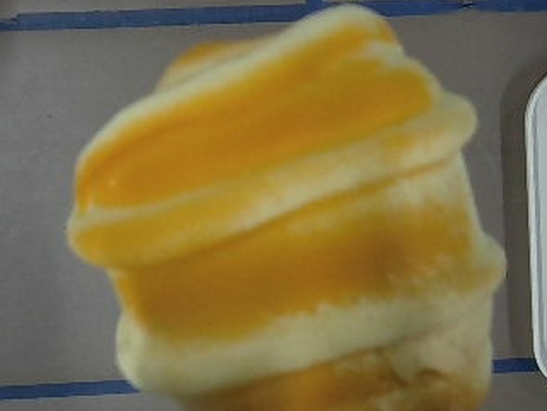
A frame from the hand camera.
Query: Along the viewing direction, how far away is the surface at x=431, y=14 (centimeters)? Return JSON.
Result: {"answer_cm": 47}
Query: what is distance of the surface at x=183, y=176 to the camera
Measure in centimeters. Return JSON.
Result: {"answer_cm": 12}
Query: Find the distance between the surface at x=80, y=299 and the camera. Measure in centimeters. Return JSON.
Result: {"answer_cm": 51}
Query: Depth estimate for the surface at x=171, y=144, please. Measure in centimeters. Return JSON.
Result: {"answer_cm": 12}
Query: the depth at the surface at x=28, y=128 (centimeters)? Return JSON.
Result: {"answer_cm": 48}
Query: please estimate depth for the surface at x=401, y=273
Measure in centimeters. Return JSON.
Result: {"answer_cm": 11}
